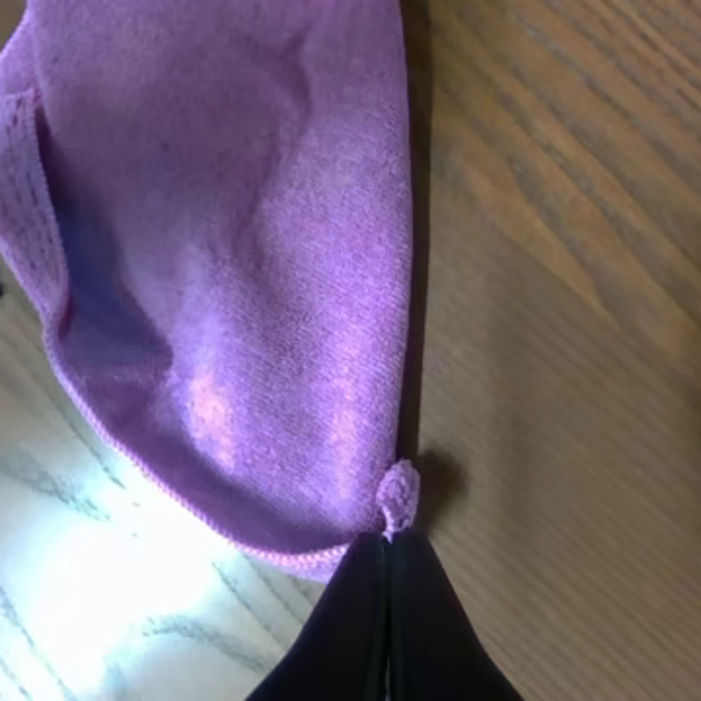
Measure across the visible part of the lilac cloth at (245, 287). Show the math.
Real span ~ 14.2 cm
Edges: (28, 293), (408, 283)
Span in pixels = sqrt((408 - 28)**2 + (293 - 283)**2) = 380 px
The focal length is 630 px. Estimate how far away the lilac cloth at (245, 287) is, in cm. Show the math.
Depth = focal length * real span / span in pixels = 630 * 14.2 / 380 = 23.5 cm
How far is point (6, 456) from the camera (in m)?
0.26
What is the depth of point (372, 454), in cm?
22.5
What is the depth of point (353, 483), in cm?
22.5
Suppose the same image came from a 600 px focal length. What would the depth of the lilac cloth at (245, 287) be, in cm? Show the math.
Depth = focal length * real span / span in pixels = 600 * 14.2 / 380 = 22.4 cm
